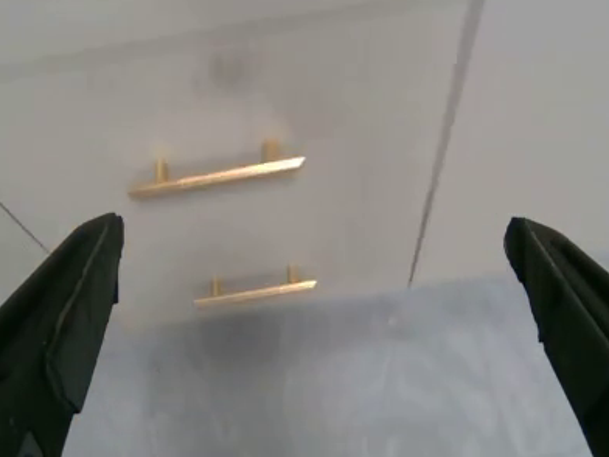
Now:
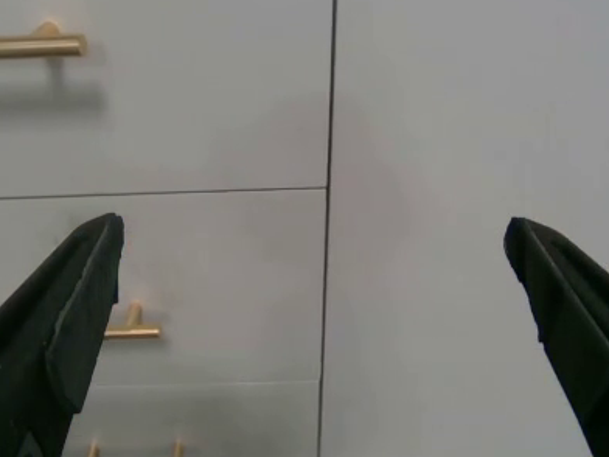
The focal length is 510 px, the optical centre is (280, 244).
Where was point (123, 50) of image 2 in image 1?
out of view
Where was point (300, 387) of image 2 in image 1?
[421, 202]
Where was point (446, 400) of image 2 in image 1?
[543, 197]
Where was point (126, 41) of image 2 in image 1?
out of view
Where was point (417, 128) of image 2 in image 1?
out of view
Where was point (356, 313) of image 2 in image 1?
[486, 123]
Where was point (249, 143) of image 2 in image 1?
out of view
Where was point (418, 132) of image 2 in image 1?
out of view
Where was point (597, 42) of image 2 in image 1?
out of view
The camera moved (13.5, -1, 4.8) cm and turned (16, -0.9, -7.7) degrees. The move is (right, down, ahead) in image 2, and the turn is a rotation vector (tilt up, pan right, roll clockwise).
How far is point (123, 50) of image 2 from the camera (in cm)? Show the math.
Match in image 1: out of view, so can't triangulate
Depth: about 26.5 cm
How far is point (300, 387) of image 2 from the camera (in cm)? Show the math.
Match in image 1: (421, 202)
Lens distortion: small
With the camera's turn undone = (421, 202) rotated by (-16, 0.9, 7.7) degrees = (428, 366)
Shift in x = 428 - 300 = 128 px
Pixels from centre = 428 - 280 = 148 px
Depth = (focal length * move right - pixels from centre * move ahead) / shift = (510 * 13.5 - 148 * 4.8) / 128 = (6885 - 710.4) / 128 = 6174.6 / 128 = 48.2 cm
